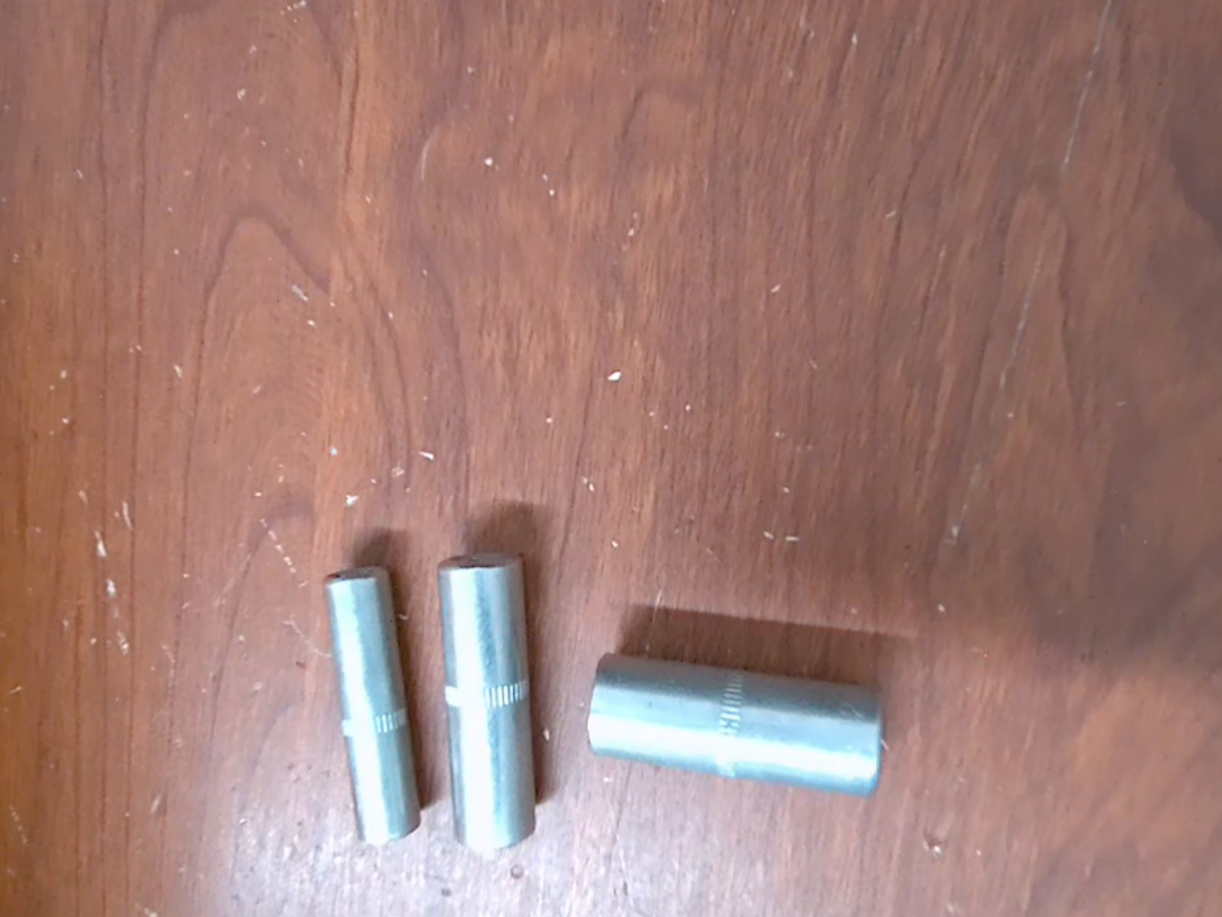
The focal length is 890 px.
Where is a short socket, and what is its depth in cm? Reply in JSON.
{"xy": [479, 582], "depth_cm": 15.0}
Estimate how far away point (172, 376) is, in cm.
17.0
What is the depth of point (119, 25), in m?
0.16
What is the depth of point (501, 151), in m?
0.15
